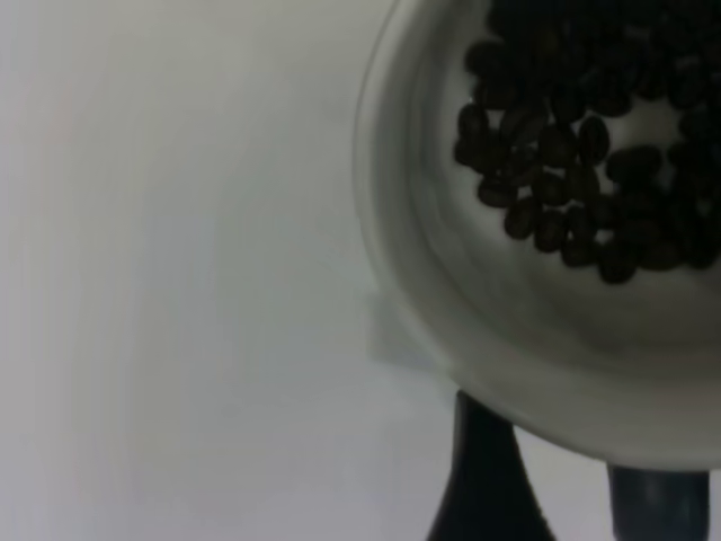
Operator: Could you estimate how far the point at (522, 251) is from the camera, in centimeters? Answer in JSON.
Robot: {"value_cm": 19.3}
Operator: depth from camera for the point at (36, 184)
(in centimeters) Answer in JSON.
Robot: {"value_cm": 23.6}
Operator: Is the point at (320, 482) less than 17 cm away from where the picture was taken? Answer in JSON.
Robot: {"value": false}
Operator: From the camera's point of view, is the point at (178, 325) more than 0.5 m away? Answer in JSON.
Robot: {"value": false}
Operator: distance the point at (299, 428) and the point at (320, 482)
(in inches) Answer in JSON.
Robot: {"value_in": 0.8}
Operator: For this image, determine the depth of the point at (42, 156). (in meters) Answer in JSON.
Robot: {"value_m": 0.228}
